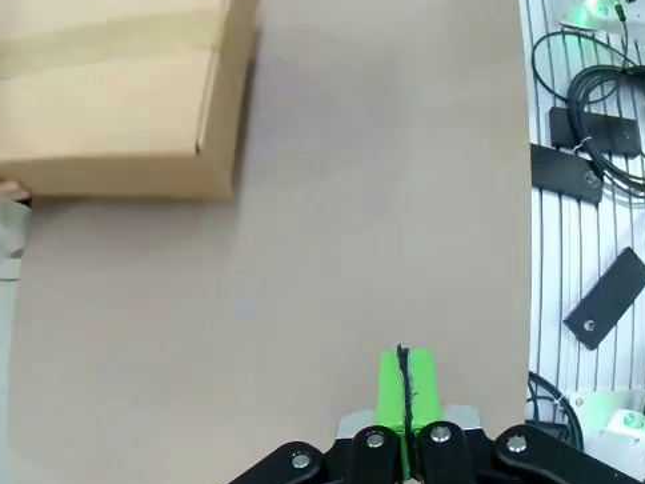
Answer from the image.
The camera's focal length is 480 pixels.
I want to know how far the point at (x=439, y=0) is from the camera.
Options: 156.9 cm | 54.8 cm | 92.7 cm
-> 54.8 cm
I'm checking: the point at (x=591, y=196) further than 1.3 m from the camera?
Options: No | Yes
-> No
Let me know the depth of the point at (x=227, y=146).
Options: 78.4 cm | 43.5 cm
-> 43.5 cm
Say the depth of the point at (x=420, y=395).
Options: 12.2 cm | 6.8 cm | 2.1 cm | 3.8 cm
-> 12.2 cm
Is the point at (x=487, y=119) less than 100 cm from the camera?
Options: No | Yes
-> Yes
